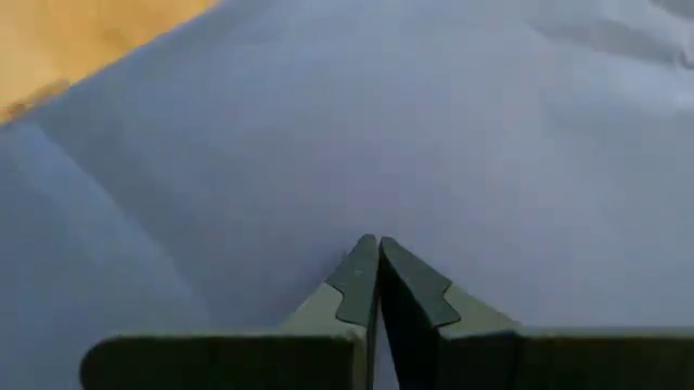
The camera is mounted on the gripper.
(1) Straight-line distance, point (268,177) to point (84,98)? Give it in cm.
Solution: The distance is about 5.5 centimeters.
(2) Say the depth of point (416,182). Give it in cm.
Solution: Depth: 10.8 centimeters.
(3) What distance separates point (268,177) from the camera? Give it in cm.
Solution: Approximately 10.0 centimeters.
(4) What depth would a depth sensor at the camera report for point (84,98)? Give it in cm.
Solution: I'd estimate 9.6 centimeters.
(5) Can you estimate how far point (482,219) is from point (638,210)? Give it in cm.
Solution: About 5.6 centimeters apart.
